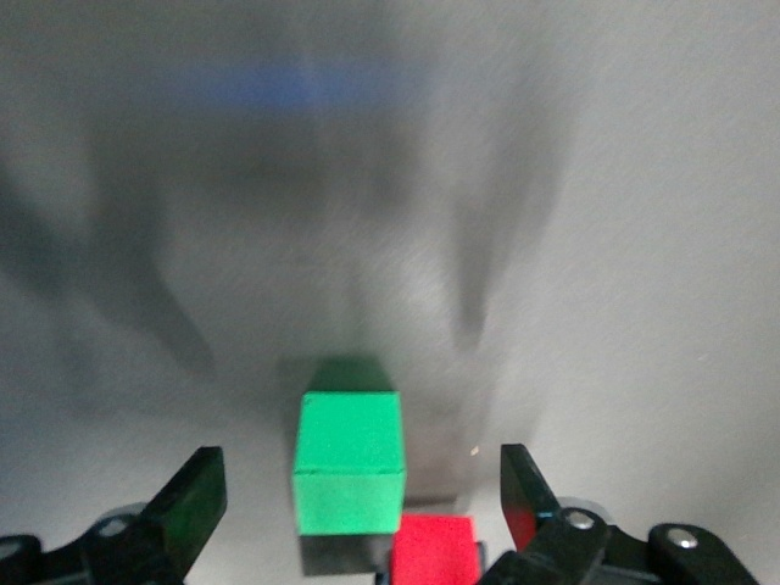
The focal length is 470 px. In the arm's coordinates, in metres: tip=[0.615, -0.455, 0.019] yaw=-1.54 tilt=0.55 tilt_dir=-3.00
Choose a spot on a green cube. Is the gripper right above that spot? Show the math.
Green cube: pixel (350, 463)
Spot straight below the gripper: (364, 476)
Offset right in the image: about -0.003 m
Offset up in the image: about 0.020 m
Image right, in the arm's axes = (cos(yaw), sin(yaw)) = (cos(-1.54), sin(-1.54)) = (0.031, -1.000)
Image up, in the arm's axes = (-sin(yaw), cos(yaw)) = (1.000, 0.031)
Move = offset right * image right + offset up * image up = -0.003 * (0.031, -1.000) + 0.020 * (1.000, 0.031) = (0.020, 0.004) m
Goal = tip + move = (0.615, -0.455) + (0.020, 0.004) = (0.635, -0.451) m
Length of the move = sqrt(0.020^2 + 0.004^2) = 0.02040 m
Lined up (within 0.02 m)? 0.02040 >= 0.02, so no
